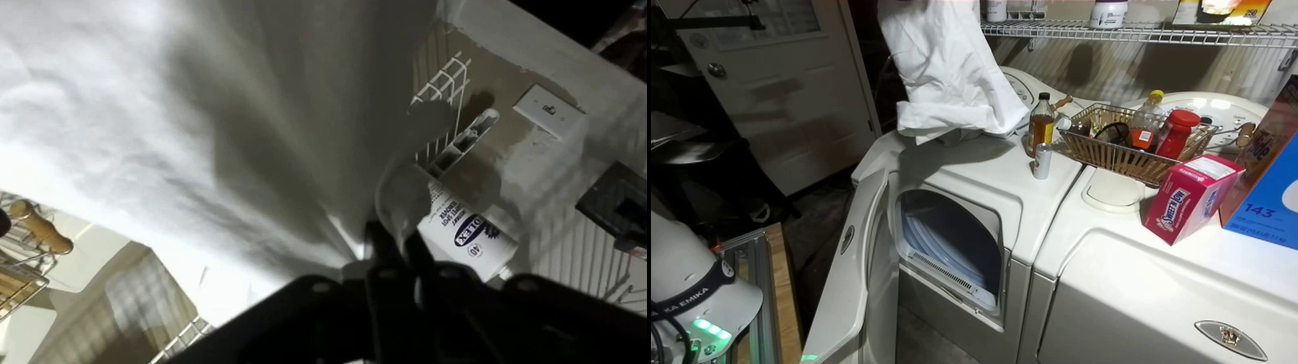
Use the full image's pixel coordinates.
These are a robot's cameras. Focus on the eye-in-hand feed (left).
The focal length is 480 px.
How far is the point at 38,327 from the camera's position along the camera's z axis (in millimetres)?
716

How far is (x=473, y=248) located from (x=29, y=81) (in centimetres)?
63.2

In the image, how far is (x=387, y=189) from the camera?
0.180m

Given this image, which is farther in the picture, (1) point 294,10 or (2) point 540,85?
(2) point 540,85

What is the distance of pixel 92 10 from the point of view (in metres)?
0.176

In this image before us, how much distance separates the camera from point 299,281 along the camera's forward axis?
122 millimetres

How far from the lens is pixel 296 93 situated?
178 millimetres

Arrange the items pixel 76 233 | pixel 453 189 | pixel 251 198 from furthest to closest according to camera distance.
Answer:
pixel 453 189
pixel 76 233
pixel 251 198

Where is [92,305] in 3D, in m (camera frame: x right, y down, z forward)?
(-0.467, 0.250, 0.940)

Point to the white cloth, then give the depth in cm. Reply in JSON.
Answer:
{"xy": [252, 103], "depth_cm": 17.6}

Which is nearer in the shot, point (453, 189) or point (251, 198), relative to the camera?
point (251, 198)

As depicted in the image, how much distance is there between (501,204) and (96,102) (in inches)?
33.47

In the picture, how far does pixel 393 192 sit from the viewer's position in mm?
180

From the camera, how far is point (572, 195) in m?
0.892

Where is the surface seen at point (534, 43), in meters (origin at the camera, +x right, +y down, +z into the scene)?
(0.426, -0.281, 0.995)

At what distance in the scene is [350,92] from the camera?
181 millimetres

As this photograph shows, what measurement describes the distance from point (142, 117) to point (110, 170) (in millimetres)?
23

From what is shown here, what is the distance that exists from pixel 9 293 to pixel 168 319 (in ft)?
1.325
